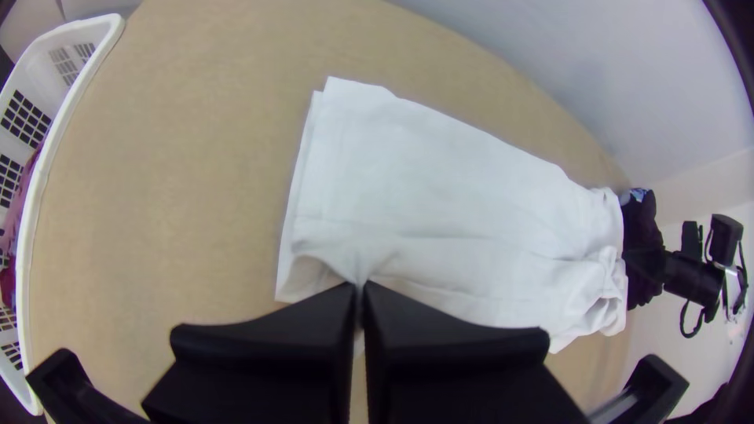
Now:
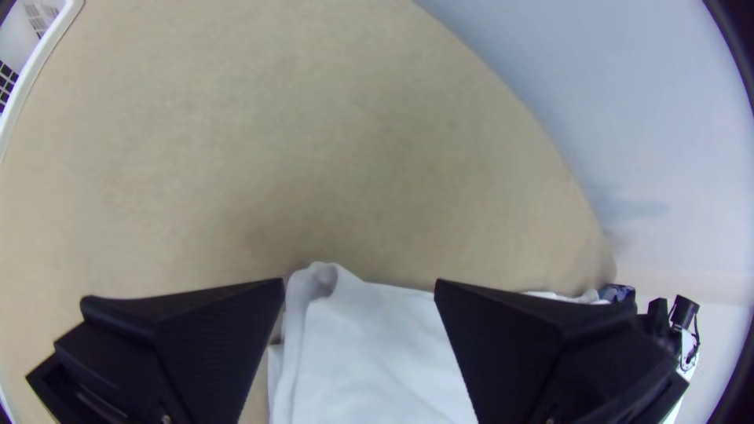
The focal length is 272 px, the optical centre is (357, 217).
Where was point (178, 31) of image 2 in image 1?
[200, 31]
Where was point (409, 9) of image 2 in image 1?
out of view
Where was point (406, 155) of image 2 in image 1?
[361, 67]
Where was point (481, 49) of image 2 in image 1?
[410, 7]
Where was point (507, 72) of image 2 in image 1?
[437, 17]
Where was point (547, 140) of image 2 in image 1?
[492, 57]
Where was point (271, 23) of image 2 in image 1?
[257, 18]
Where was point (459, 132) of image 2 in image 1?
[400, 53]
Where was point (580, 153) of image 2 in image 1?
[534, 66]
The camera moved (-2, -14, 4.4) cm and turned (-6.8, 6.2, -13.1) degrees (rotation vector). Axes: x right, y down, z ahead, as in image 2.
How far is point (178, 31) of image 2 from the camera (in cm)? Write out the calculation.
Match in image 1: (200, 31)
Lens distortion: too large to triangulate
Depth by eye ~ 12.1 cm
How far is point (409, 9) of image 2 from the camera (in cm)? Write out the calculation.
Match in image 1: out of view, so can't triangulate
Depth by eye ~ 19.4 cm
